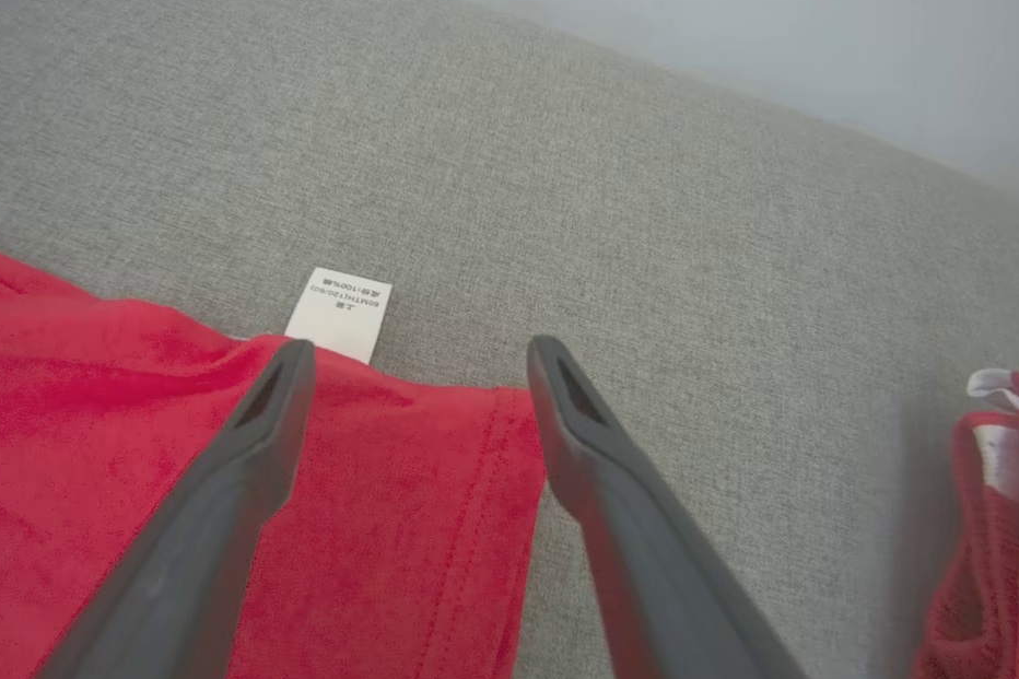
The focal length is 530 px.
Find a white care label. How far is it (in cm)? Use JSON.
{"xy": [338, 313], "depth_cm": 16.7}
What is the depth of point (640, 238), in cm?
20.3
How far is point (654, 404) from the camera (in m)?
0.175
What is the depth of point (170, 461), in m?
0.143
